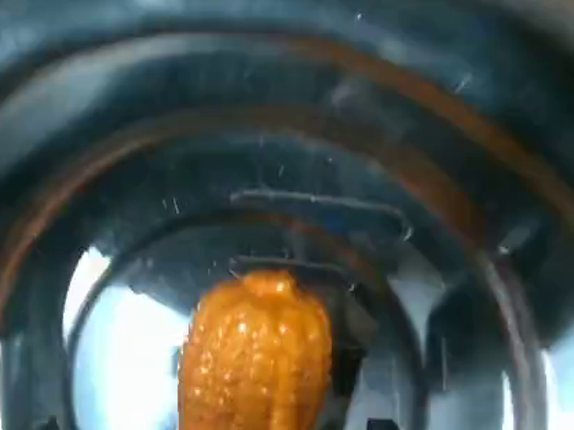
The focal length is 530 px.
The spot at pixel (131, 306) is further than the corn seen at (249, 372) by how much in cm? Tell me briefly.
Something like 4.5 cm.
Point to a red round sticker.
I can't see the red round sticker here.
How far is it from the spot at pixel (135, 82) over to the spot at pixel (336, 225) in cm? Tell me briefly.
It comes to 8.5 cm.
